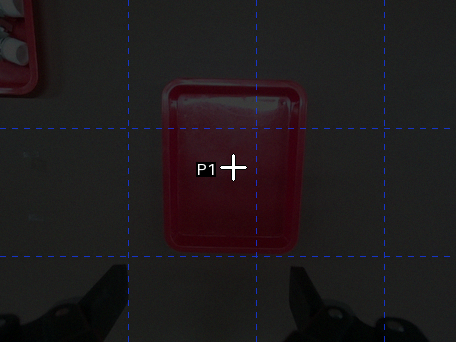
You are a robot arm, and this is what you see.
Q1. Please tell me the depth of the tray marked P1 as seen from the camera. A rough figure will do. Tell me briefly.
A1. The z-distance from the camera to the tray marked P1 is 55cm.

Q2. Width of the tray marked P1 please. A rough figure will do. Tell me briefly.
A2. The tray marked P1 measures 26cm across.

